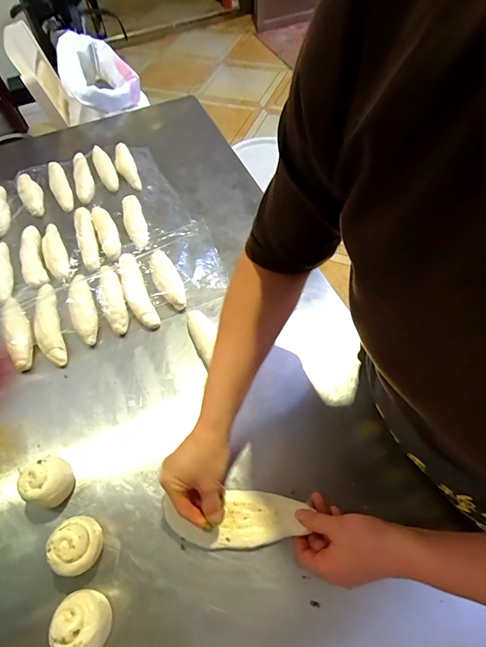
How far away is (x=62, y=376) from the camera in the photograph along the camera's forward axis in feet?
1.797

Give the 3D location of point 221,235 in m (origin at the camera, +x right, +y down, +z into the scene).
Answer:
(-0.043, -0.172, 0.685)

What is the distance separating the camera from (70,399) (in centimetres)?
52.4

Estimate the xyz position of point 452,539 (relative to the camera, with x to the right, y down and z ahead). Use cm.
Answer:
(18.8, 19.5, 32.2)

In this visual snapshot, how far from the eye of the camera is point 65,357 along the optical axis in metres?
0.552

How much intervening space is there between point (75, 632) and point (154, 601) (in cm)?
8.5

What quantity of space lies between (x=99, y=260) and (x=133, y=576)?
0.496 meters

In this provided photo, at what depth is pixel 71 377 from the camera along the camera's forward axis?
1.791 ft

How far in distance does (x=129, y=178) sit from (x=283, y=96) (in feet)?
6.100

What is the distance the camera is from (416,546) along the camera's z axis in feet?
1.083

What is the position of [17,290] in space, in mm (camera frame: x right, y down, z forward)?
(-394, -58, 602)

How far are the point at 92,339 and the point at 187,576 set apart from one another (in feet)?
1.196

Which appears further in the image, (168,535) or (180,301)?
(180,301)

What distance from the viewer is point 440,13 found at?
6.13 inches

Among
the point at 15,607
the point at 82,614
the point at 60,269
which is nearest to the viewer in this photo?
the point at 82,614

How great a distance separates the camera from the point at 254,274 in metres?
0.401

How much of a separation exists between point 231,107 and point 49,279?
190.1 centimetres

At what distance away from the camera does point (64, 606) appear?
14.20 inches

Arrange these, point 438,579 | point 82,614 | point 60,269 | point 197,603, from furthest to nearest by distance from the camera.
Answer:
point 60,269
point 197,603
point 82,614
point 438,579

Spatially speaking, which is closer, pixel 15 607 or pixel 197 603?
pixel 197 603

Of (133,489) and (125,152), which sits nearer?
(133,489)

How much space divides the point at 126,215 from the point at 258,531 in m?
0.596

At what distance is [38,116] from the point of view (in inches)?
87.00
